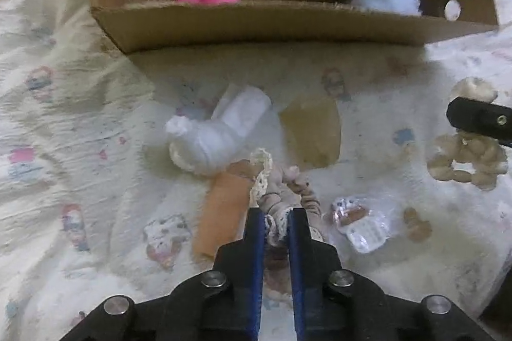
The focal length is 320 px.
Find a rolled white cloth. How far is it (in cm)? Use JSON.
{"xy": [213, 136], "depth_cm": 17.3}
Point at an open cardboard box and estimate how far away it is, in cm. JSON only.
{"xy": [295, 29], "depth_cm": 19.4}
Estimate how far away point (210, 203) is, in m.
0.177
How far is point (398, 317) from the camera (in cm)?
6.7
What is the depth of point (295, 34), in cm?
20.8
